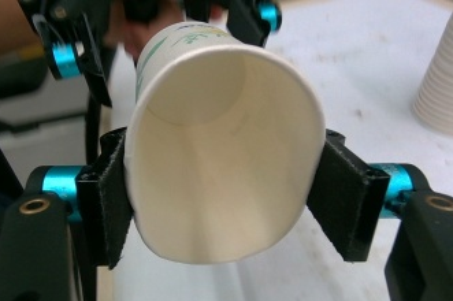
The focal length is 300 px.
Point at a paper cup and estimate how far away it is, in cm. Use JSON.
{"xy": [225, 140], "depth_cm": 14.1}
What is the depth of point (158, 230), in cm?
9.8
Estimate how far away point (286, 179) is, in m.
0.107
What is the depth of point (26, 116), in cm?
156.5
